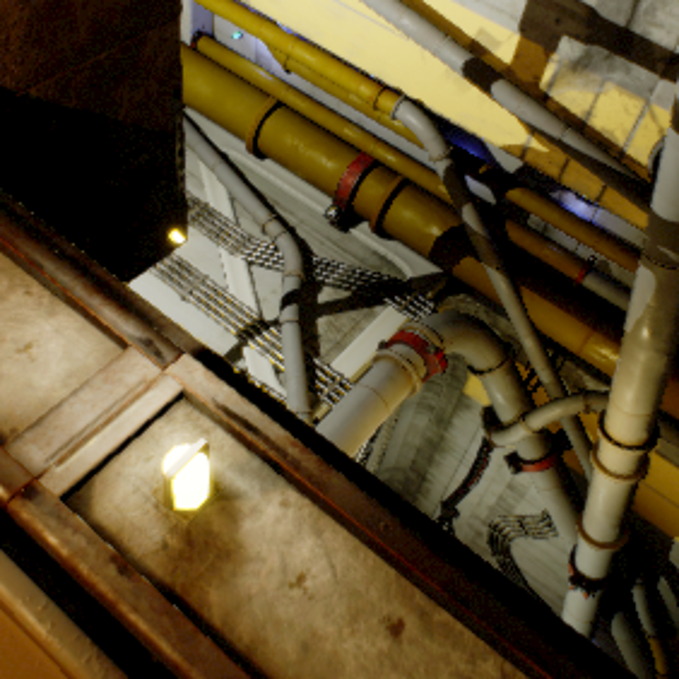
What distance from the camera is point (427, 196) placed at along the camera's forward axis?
387 inches

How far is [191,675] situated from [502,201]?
8.43 meters

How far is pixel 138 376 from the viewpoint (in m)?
2.12

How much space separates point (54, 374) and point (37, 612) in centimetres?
66

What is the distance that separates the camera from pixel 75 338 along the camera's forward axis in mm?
2228

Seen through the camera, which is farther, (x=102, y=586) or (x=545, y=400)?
(x=545, y=400)

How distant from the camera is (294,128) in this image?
1030cm

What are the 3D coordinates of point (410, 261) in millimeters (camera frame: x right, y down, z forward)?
(961, -1092, 10237)

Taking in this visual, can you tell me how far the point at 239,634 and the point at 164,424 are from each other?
1.89 ft

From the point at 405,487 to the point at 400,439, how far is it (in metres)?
1.64

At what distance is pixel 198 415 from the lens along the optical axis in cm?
213

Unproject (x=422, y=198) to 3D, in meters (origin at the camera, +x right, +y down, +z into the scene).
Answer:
(1.08, -1.85, 9.77)

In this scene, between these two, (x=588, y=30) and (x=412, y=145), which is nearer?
(x=588, y=30)

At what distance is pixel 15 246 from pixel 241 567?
118cm

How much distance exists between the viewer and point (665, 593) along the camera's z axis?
1157cm

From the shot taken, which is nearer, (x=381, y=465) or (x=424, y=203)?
(x=424, y=203)

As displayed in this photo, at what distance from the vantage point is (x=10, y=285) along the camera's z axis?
231 cm

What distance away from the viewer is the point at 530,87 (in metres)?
7.66

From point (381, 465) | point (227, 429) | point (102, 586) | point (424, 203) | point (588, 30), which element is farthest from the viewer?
point (381, 465)

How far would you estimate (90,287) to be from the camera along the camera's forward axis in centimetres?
226

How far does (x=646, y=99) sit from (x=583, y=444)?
4744 mm

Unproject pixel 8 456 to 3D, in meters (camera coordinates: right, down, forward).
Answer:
(-0.81, 0.28, 1.94)

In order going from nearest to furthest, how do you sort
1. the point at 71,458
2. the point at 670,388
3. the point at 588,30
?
the point at 71,458
the point at 588,30
the point at 670,388
